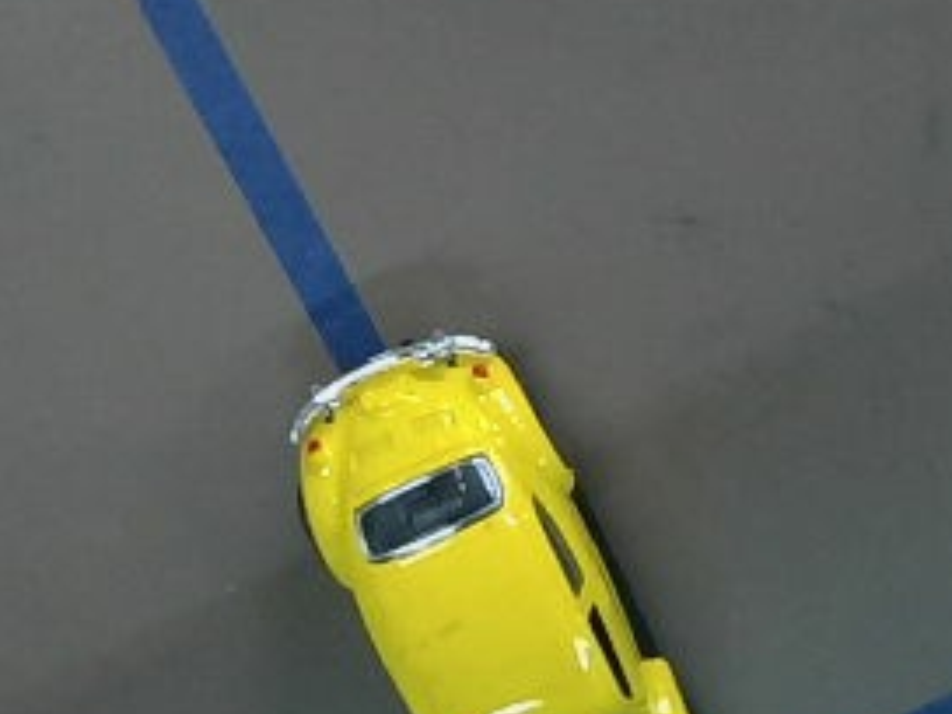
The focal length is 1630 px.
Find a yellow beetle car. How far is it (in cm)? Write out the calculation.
Position in the image: (435, 481)
Opposite edges: (390, 670), (603, 563)
Size in the image = √((603 - 390)² + (670 - 563)²) = 238 px
Actual size ≈ 4.3 cm
Depth = focal length · actual size / size in the image = 1630 · 4.3 / 238 = 29.4 cm
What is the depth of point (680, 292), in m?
0.306
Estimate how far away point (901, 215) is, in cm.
30.4
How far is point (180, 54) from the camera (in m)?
0.296
